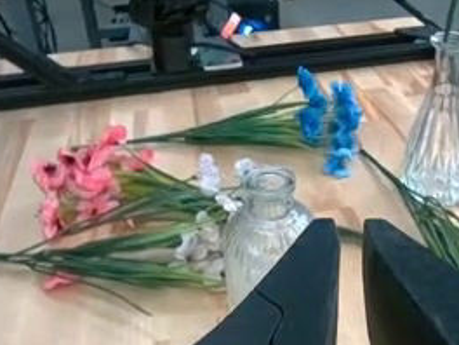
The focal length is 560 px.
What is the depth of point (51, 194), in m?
0.409
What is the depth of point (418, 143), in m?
0.446
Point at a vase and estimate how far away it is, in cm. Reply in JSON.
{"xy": [439, 166], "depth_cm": 43.5}
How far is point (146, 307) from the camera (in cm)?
37.9
